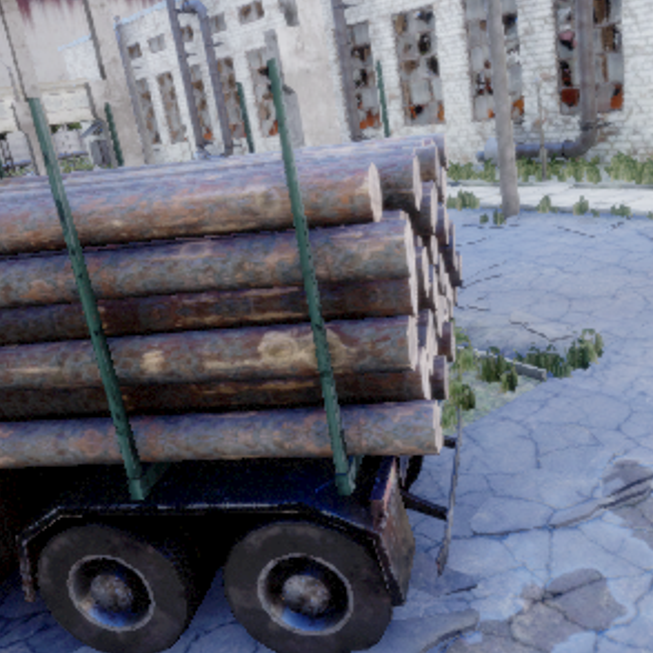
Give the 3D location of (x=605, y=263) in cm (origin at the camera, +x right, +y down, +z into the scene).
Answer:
(559, -129, 1385)

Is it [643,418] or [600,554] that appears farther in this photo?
[643,418]

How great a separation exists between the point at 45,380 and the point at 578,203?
16291mm

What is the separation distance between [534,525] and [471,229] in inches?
513

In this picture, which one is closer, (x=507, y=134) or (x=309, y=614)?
(x=309, y=614)

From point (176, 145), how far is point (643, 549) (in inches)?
2097

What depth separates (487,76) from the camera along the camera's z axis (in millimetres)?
50558

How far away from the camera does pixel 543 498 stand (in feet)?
22.4

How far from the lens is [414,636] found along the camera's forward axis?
17.6 feet

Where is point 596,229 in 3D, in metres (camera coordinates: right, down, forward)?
(6.44, -2.32, 16.48)

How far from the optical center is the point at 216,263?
4.21 metres

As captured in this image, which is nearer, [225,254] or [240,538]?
[225,254]

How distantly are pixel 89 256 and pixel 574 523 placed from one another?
4762 mm

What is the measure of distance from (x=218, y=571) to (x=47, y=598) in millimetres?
1497

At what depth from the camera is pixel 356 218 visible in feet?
12.9

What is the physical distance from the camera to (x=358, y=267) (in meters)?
4.00

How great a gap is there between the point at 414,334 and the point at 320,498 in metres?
1.44

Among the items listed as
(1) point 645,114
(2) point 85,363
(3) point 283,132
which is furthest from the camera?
(1) point 645,114

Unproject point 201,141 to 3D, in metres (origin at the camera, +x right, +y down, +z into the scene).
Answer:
(-8.53, -12.89, 49.25)

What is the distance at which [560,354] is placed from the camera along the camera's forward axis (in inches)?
395

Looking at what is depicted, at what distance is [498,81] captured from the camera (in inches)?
716

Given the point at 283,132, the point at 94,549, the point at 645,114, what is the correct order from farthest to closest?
the point at 645,114 → the point at 94,549 → the point at 283,132

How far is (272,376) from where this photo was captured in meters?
4.40
